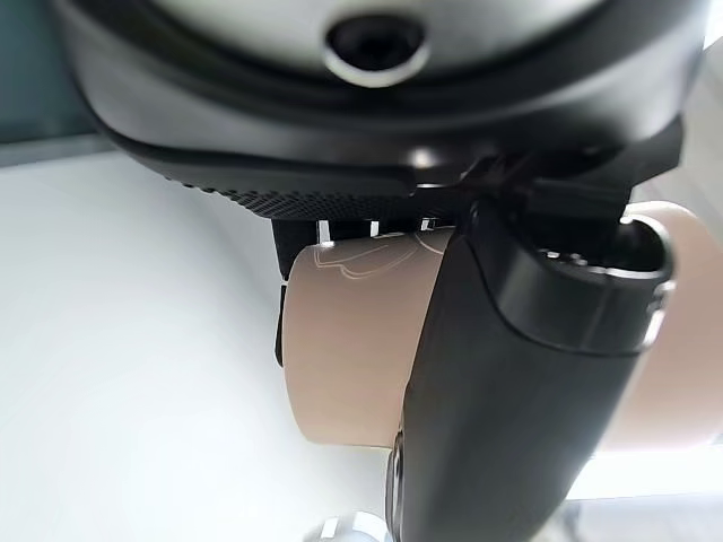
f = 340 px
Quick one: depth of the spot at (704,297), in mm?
85 mm.
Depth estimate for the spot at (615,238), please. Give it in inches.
2.4 in.
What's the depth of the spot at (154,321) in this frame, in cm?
98.0 cm.
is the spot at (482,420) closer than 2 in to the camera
Nope.
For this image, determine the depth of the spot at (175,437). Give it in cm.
90.1 cm.
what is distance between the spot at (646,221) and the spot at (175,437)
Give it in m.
1.100 m.
